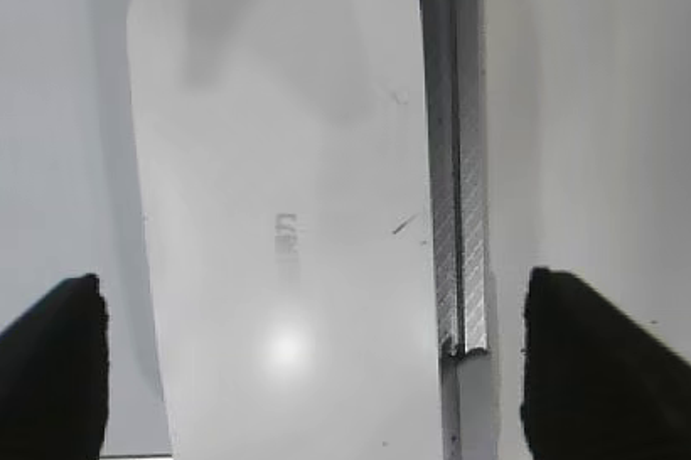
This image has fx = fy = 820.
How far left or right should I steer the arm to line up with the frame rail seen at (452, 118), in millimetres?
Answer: right by 37
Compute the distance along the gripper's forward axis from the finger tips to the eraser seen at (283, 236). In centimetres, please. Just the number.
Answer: 5
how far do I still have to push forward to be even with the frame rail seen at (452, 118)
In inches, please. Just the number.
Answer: 3
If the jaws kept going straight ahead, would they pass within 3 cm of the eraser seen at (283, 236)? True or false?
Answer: true
